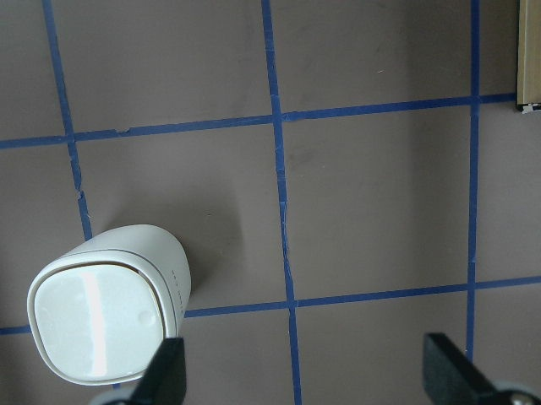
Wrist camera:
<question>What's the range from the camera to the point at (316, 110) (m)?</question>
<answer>0.458 meters</answer>
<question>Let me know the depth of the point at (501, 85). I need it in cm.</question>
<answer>45.8 centimeters</answer>
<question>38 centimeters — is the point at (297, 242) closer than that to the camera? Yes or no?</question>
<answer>no</answer>
